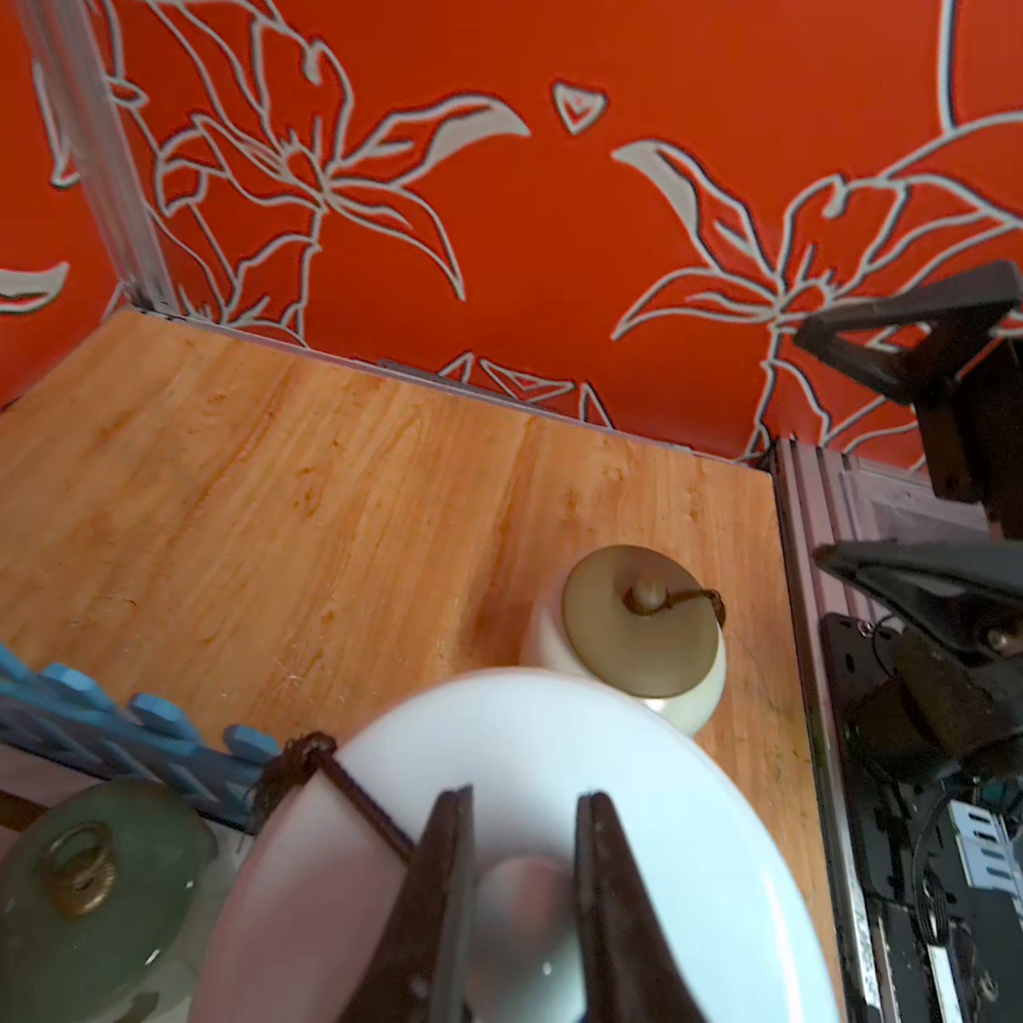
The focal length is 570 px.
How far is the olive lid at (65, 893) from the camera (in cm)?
22.7
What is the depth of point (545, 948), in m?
0.065
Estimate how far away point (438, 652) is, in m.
0.426
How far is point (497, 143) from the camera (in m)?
0.501
